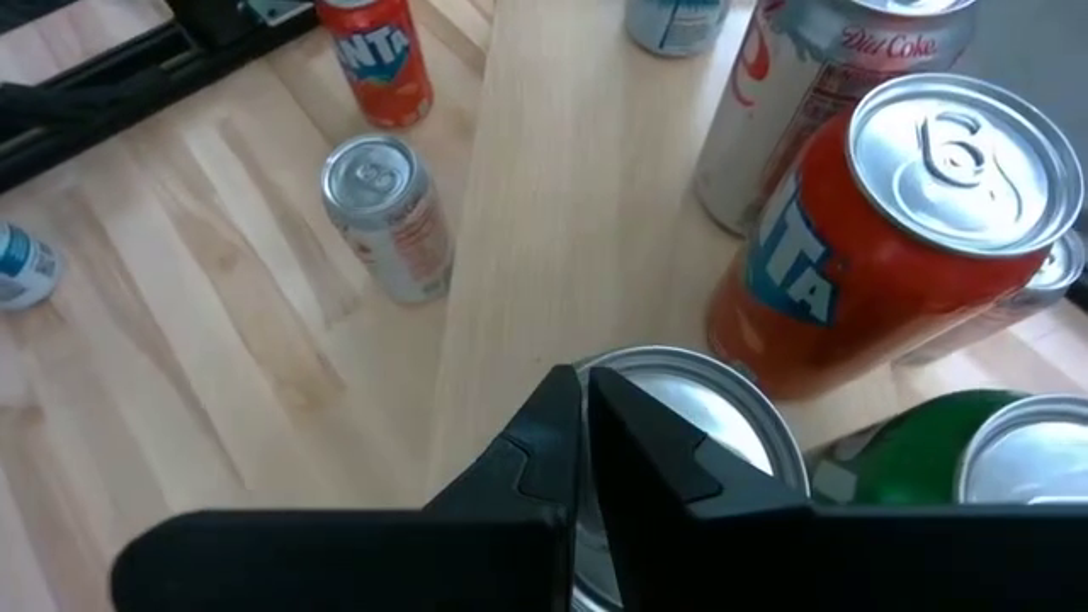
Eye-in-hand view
Seen from the camera, of the orange-red Fanta can at [884, 221] and the Diet Coke can at [816, 68] the further one is the Diet Coke can.
Width-wise, the orange-red Fanta can at [884, 221] comes in at 6.4 cm.
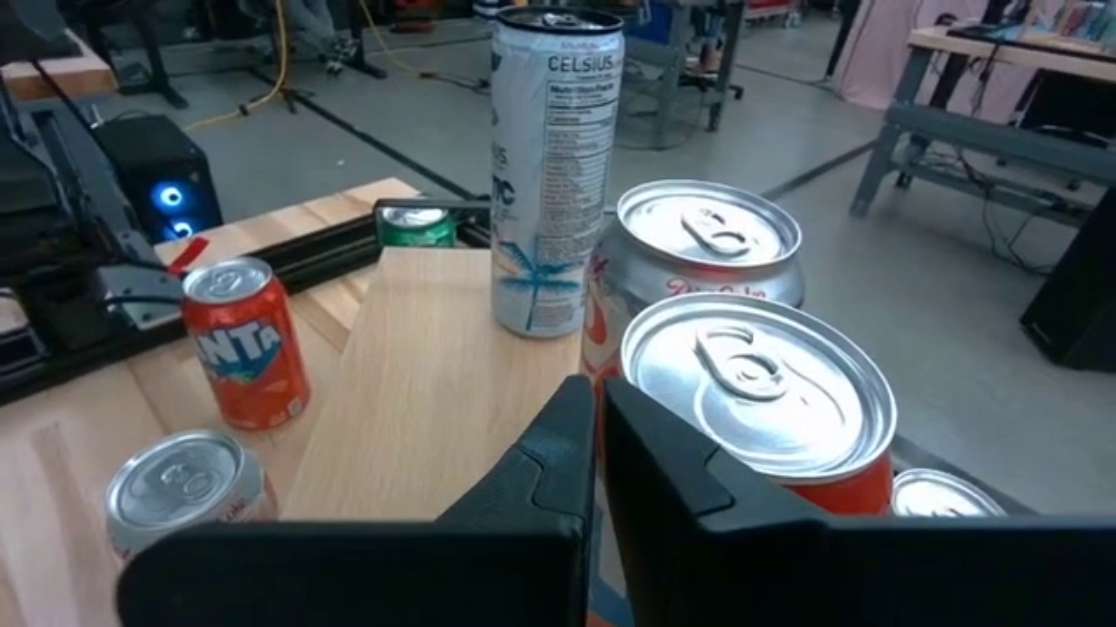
Seen from the camera, of the red can at [750, 401] and the orange Fanta can at [246, 340] the further one is the orange Fanta can.
